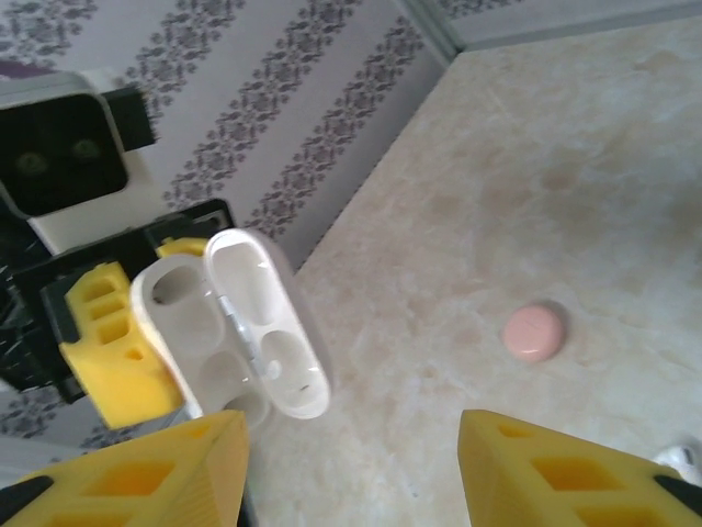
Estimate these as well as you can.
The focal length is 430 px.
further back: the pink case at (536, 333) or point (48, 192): the pink case at (536, 333)
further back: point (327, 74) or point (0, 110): point (327, 74)
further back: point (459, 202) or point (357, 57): point (357, 57)
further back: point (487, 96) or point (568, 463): point (487, 96)
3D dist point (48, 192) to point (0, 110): 3.1 centimeters
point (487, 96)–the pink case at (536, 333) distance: 39.6 centimeters
